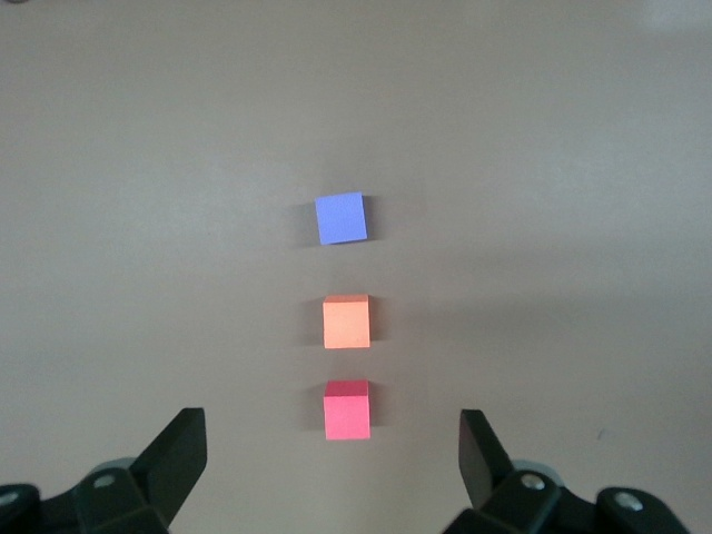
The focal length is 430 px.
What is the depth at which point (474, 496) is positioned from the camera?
0.13 metres

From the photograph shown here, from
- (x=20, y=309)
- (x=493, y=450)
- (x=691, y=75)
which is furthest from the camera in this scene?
(x=20, y=309)

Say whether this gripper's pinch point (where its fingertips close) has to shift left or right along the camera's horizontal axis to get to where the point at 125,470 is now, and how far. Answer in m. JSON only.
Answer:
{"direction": "left", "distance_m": 0.050}

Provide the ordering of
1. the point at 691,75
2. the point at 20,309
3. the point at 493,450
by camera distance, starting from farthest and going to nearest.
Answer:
the point at 20,309 > the point at 691,75 > the point at 493,450

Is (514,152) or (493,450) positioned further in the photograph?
(514,152)

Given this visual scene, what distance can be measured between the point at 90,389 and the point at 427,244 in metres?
0.55

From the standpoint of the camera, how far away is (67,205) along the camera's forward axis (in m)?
0.61

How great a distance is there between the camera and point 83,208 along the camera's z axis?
0.61 meters

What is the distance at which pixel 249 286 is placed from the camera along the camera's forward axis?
626mm

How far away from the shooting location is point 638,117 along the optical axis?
59.7cm

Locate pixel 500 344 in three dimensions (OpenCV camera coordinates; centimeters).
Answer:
(20.7, 10.7, 63.3)

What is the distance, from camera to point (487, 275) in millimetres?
622

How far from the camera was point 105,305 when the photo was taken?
63.1cm

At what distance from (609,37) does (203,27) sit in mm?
557

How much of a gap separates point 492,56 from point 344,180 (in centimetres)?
26.5

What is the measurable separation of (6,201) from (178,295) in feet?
0.92

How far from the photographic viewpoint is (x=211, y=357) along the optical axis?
0.64 metres

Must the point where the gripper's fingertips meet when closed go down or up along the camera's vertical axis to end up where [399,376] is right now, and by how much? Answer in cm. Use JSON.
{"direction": "down", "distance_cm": 9.3}

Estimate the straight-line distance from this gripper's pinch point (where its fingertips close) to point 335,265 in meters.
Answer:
0.47

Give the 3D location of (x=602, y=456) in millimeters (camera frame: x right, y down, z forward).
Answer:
(369, 281, 650)

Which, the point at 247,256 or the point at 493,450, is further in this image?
the point at 247,256

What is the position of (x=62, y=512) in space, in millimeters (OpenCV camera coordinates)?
(-70, 57, 102)

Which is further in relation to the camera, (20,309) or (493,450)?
(20,309)

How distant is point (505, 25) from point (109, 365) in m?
0.75

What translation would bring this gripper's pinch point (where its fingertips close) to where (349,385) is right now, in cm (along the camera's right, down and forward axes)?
(-0.4, 10.3, 46.2)

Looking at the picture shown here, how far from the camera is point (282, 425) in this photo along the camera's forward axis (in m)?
0.65

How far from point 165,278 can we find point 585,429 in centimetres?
66.5
